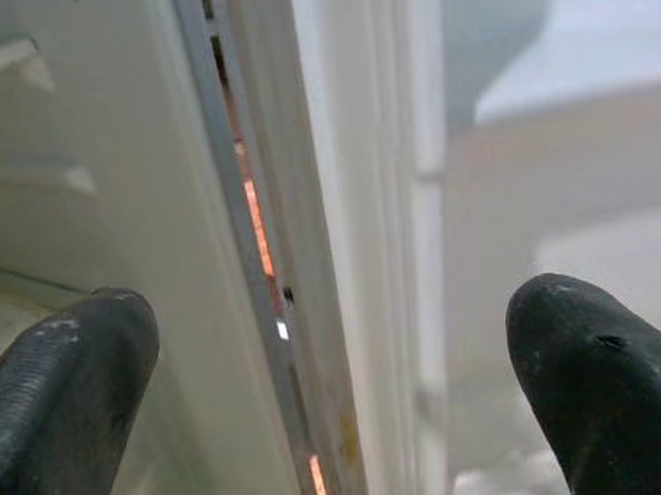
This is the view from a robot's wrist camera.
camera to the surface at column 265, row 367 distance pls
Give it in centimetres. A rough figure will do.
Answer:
40 centimetres
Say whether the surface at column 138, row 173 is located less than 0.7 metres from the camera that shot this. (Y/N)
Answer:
Y
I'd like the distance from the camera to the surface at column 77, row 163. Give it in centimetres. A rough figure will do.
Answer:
36 centimetres
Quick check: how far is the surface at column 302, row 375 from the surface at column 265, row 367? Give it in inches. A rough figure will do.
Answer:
1 inch
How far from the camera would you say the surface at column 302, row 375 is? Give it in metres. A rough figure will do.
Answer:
0.40 metres
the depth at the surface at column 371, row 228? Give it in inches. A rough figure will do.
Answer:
10 inches
